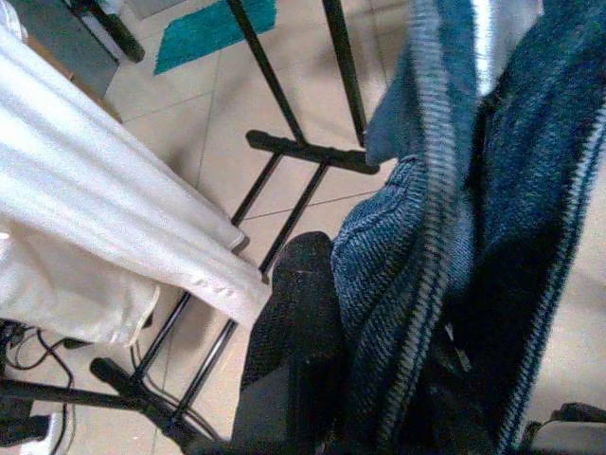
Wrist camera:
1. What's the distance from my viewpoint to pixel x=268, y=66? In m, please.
It's about 0.718 metres away.
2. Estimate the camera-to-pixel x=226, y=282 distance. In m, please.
I'd estimate 0.621 metres.
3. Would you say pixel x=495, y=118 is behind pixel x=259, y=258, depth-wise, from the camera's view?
nope
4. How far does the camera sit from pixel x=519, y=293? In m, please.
Somewhere near 0.066 metres.
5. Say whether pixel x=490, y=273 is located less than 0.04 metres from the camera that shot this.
nope
